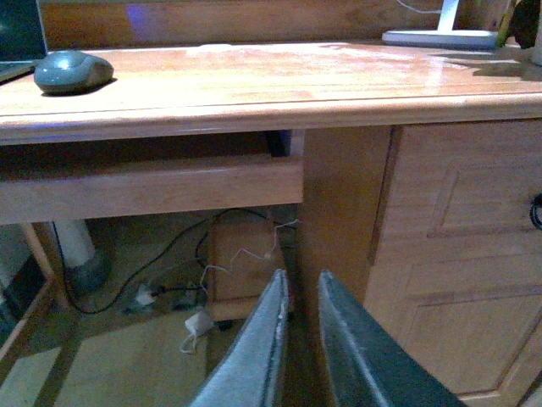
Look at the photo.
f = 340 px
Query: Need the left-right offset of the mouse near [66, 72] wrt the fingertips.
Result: left by 21.3 centimeters
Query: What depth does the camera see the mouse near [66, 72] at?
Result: ~33.3 centimeters
